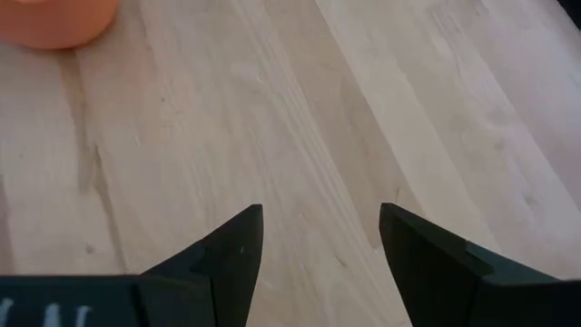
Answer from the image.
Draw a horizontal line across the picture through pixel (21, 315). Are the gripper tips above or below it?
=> Above
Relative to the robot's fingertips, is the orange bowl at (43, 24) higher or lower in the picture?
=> Higher
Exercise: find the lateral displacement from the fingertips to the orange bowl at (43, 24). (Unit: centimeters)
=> Left 14.6 cm
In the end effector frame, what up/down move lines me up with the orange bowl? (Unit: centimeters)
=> Up 7.2 cm
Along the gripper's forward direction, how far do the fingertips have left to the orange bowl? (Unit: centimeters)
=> 7.9 cm
